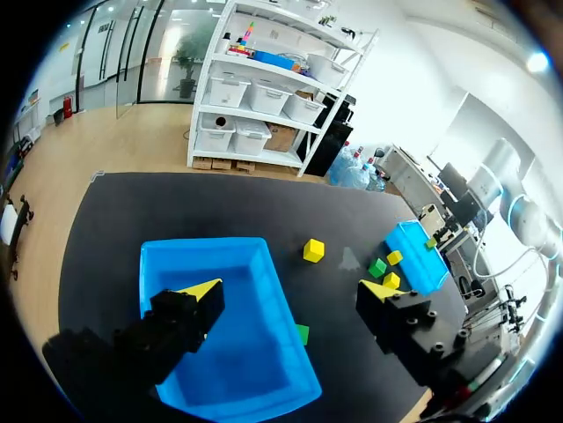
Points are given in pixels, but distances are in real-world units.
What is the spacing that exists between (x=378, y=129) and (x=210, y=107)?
234.4cm

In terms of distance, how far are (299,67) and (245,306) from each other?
1.564 metres

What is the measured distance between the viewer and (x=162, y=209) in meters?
0.286

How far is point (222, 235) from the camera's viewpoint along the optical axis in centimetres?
30.9

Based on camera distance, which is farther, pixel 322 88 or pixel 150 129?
pixel 150 129

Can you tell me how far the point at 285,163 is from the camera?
170.8cm

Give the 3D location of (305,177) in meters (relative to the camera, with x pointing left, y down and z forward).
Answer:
(-0.166, -0.396, 1.927)

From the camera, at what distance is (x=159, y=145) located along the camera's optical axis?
1.393 meters

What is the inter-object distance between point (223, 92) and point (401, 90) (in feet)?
7.982

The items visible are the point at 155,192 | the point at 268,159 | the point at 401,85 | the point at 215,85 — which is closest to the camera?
the point at 155,192

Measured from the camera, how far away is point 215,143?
133.8 centimetres

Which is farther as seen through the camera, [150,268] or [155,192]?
[155,192]

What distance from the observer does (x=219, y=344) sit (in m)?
0.191

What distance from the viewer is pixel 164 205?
29.3 centimetres

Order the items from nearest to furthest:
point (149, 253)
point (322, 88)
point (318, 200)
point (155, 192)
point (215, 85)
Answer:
point (149, 253) < point (155, 192) < point (318, 200) < point (215, 85) < point (322, 88)

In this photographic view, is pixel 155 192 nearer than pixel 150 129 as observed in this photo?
Yes

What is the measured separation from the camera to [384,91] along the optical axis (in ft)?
6.117

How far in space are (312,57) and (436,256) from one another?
163.0 centimetres

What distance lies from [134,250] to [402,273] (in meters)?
0.618

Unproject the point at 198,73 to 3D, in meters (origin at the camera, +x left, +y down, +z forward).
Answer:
(1.344, -2.075, 1.875)

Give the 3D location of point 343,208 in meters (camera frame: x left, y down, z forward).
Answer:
(-0.155, -0.019, 0.521)

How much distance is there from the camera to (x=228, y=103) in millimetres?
1132

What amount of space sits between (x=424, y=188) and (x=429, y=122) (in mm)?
1291
